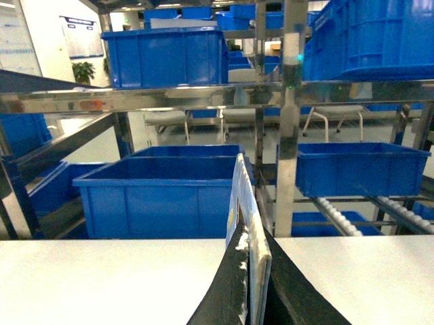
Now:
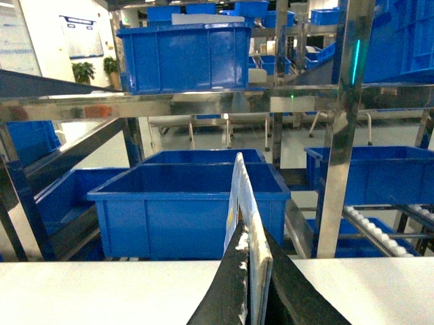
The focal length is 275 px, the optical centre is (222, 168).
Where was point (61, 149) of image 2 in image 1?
[52, 142]
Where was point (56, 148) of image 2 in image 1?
[47, 141]
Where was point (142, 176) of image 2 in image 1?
[128, 167]
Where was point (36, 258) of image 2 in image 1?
[26, 237]
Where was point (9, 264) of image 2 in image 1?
[0, 242]
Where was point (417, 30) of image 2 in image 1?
[350, 35]
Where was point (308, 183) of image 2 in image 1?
hidden
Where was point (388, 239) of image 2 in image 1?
[350, 224]
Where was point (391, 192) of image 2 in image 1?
[361, 184]
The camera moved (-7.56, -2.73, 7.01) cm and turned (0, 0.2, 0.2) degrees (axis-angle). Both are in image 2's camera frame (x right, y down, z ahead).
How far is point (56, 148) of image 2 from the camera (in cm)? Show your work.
Match in image 1: (47, 141)
Lens distortion: small
With the camera's turn undone = (47, 141) rotated by (0, -0.2, -0.2) degrees = (46, 142)
Shift in x = 46 - 56 = -10 px
Pixels from centre = 46 - 222 = -176 px
Depth = (focal length × move right - pixels from centre × move ahead) / shift = (275 × (-7.56) - (-176) × 7.01) / (-10) = (-2079 - (-1233.76)) / (-10) = -845.24 / (-10) = 84.5 cm
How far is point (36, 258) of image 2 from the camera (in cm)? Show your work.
Match in image 1: (26, 237)
Lens distortion: small
With the camera's turn undone = (26, 237) rotated by (0, -0.2, -0.2) degrees = (25, 238)
Shift in y = 238 - 258 = -20 px
Pixels from centre = 238 - 168 = 70 px
Depth = (focal length × move down - pixels from centre × move ahead) / shift = (275 × (-2.73) - 70 × 7.01) / (-20) = (-750.75 - 490.7) / (-20) = -1241.45 / (-20) = 62.1 cm
